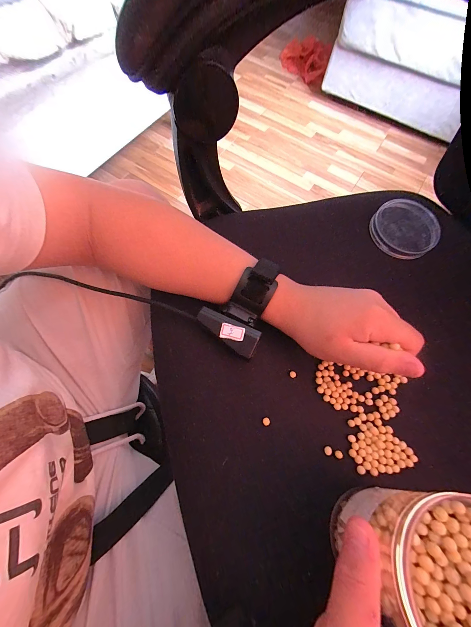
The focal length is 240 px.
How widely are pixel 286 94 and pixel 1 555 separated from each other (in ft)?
6.277

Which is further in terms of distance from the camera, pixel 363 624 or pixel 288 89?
pixel 288 89

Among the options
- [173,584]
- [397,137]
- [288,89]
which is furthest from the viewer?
[288,89]

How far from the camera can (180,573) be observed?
10.25 inches

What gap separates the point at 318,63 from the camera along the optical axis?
1279 mm

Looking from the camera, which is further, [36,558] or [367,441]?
[367,441]

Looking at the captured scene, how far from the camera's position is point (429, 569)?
140 millimetres

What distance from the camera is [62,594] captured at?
0.199m

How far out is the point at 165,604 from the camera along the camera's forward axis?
0.238 metres

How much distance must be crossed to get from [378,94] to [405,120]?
6.88 inches

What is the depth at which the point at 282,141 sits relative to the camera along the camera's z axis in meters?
1.130

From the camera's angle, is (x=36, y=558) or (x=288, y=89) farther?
(x=288, y=89)

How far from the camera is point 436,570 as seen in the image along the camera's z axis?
14.0 cm

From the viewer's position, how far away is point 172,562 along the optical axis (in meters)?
0.268

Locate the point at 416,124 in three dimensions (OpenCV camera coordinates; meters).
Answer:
(0.841, -0.877, 1.115)

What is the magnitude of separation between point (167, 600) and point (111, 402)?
0.224 meters

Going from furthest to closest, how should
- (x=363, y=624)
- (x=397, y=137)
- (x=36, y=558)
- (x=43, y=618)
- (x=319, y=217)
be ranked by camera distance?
(x=397, y=137) > (x=319, y=217) > (x=43, y=618) > (x=36, y=558) > (x=363, y=624)

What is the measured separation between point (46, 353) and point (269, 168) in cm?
110.8

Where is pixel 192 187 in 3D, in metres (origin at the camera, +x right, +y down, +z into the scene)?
(-0.056, -0.164, 0.312)

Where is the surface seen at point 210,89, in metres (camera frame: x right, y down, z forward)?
(-0.021, -0.190, 0.204)

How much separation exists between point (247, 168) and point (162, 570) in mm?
1229

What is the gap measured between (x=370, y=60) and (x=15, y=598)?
161.1 cm

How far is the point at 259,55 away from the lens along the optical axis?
157.1 centimetres
